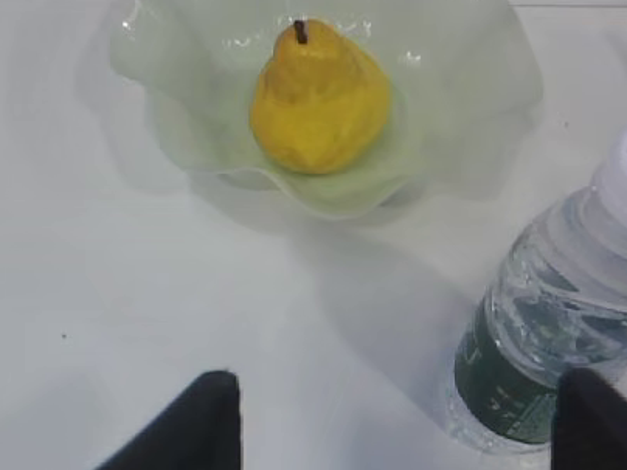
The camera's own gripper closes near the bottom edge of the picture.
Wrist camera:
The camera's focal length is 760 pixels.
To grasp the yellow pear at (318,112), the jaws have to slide left.
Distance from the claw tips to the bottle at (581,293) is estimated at 13.7 centimeters.
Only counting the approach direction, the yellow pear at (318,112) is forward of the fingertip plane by 26.1 centimeters.
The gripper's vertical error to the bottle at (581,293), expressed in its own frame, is 3.2 centimeters down.
